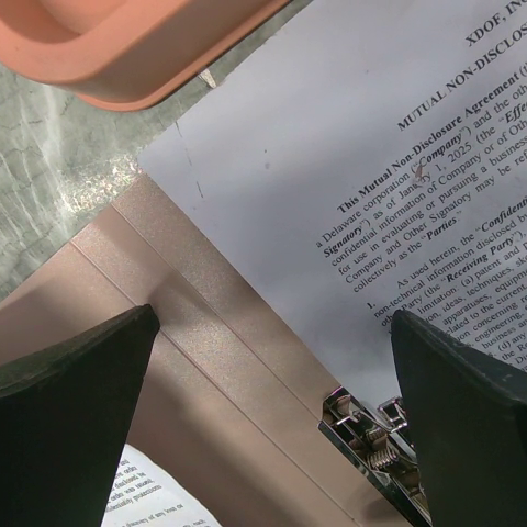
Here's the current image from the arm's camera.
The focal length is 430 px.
Measured at the fingertips, my distance to the clip at pixel [369, 437] is 62 millimeters.
